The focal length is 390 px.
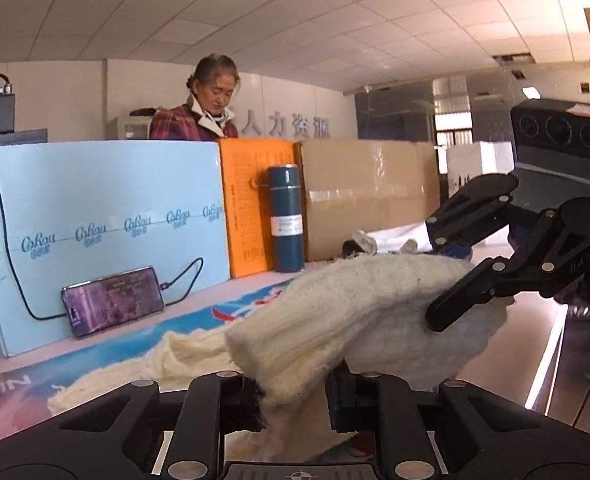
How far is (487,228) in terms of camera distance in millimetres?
240

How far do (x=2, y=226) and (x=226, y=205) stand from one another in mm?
443

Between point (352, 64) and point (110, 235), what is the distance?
16.913ft

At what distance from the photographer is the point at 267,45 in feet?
13.56

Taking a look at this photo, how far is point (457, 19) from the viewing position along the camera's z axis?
3.40 metres

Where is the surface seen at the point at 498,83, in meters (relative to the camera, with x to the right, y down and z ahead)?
(3.161, -2.503, 5.136)

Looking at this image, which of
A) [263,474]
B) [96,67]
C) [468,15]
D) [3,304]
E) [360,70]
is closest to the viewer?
[263,474]

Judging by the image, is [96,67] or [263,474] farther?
[96,67]

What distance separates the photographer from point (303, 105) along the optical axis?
5697 millimetres

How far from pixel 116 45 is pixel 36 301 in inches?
157.08

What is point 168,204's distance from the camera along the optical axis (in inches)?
25.19

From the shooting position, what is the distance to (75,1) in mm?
2340

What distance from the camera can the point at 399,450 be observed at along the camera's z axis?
62 mm

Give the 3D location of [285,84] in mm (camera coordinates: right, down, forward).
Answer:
(-143, -2313, 5459)

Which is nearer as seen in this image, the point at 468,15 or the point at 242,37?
the point at 468,15

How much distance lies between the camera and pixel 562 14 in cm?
280.1

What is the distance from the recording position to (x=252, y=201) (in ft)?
2.66

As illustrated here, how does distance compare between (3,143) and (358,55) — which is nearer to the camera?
(3,143)

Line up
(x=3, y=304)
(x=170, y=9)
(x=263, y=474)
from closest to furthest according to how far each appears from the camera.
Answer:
(x=263, y=474)
(x=3, y=304)
(x=170, y=9)

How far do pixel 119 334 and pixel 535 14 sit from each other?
444.9 cm

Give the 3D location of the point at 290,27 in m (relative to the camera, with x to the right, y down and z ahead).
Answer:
(-0.064, -2.266, 3.697)

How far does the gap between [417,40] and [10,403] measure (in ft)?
16.06

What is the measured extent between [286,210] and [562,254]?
2.106ft
